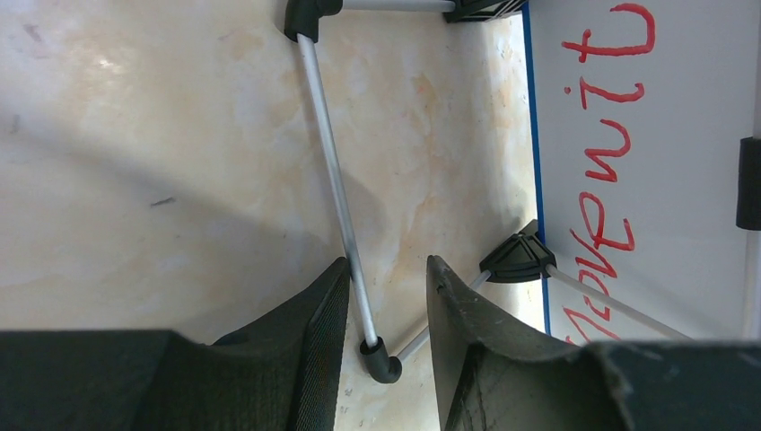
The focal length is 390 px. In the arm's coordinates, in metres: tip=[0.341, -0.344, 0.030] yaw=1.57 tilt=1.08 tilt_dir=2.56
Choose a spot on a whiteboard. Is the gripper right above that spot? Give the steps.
Whiteboard: pixel (667, 89)
Going straight down, the gripper lands at: (359, 261)
Gap right in the picture ≈ 0.068 m
Gap up in the picture ≈ 0.067 m
Picture right, in the arm's axes = (cos(yaw), sin(yaw)) = (cos(1.57), sin(1.57)) = (0.001, 1.000)
Picture up, in the arm's axes = (-sin(yaw), cos(yaw)) = (-1.000, 0.001)
Move = gap right × picture right + gap up × picture up = 0.068 × (0.001, 1.000) + 0.067 × (-1.000, 0.001) = (-0.067, 0.068) m
Goal = tip + move = (0.341, -0.344) + (-0.067, 0.068) = (0.274, -0.276) m
Length of the move = √((-0.067)² + 0.068²) = 0.095 m
Lined up (within 0.02 m)? 0.095 ≥ 0.02, so no
